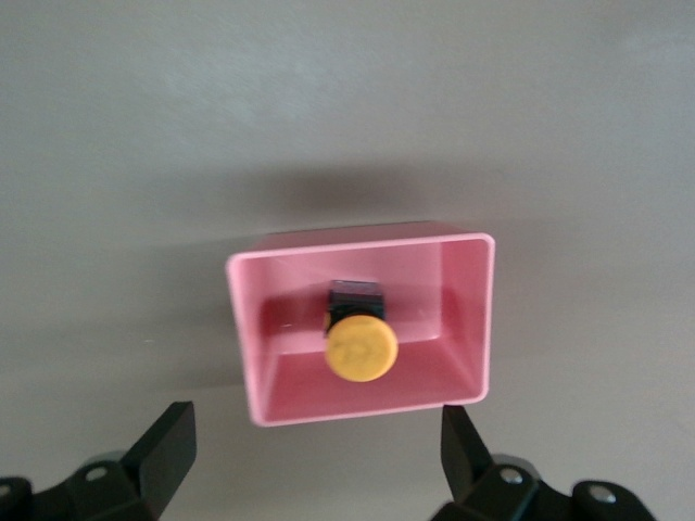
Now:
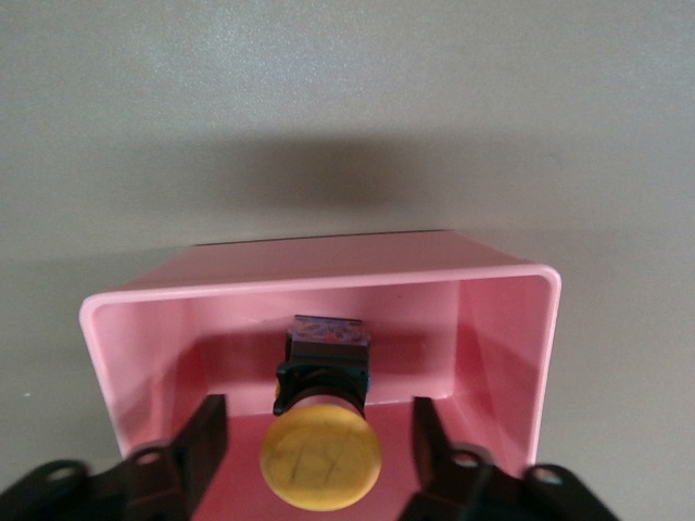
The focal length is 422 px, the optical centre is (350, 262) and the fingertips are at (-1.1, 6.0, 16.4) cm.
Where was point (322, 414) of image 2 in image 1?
[362, 320]
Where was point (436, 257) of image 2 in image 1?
[423, 234]
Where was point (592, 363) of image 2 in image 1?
[535, 316]
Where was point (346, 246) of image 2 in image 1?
[369, 231]
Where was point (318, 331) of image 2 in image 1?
[350, 288]
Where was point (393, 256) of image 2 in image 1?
[399, 234]
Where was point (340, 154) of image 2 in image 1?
[362, 173]
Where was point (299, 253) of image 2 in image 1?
[341, 234]
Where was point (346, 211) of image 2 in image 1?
[366, 209]
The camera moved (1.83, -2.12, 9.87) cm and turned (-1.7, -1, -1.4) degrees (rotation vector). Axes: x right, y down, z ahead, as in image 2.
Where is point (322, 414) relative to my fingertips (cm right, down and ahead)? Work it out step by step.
In image 1: (362, 320)
Lens distortion: small
With the camera's turn undone = (362, 320) rotated by (1.7, 1, 1.4) degrees = (368, 308)
Shift in y = 308 − 414 = -106 px
Pixels from centre = 308 − 262 = 46 px
Depth = (focal length × move down − pixels from centre × move ahead) / shift = (422 × (-2.12) − 46 × 9.87) / (-106) = (-894.64 − 454.02) / (-106) = -1348.66 / (-106) = 12.7 cm
Right of the camera = (x − centre x) × depth / focal length = (322 − 350) × 12.7 / 422 = -0.8 cm
Down from the camera = (y − centre y) × depth / focal length = (414 − 262) × 12.7 / 422 = 4.6 cm
Offset = (right, down, depth) − fingertips = (-0.8, 4.6, 12.7) − (-1.1, 6.0, 16.4) = (0.3, -1.4, -3.7) cm
Between the fingers? maybe
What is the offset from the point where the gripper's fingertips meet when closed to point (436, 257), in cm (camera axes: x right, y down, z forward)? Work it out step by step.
In image 1: (423, 234)
Lens distortion: small
With the camera's turn undone = (423, 234) rotated by (1.7, 1, 1.4) degrees = (432, 223)
Shift in y = 223 − 257 = -34 px
Pixels from centre = 223 − 262 = -39 px
Depth = (focal length × move down − pixels from centre × move ahead) / shift = (422 × (-2.12) − (-39) × 9.87) / (-34) = (-894.64 − (-384.93)) / (-34) = -509.71 / (-34) = 15.0 cm
Right of the camera = (x − centre x) × depth / focal length = (436 − 350) × 15.0 / 422 = 3.1 cm
Down from the camera = (y − centre y) × depth / focal length = (257 − 262) × 15.0 / 422 = -0.2 cm
Offset = (right, down, depth) − fingertips = (3.1, -0.2, 15.0) − (-1.1, 6.0, 16.4) = (4.2, -6.2, -1.4) cm
Between the fingers? no
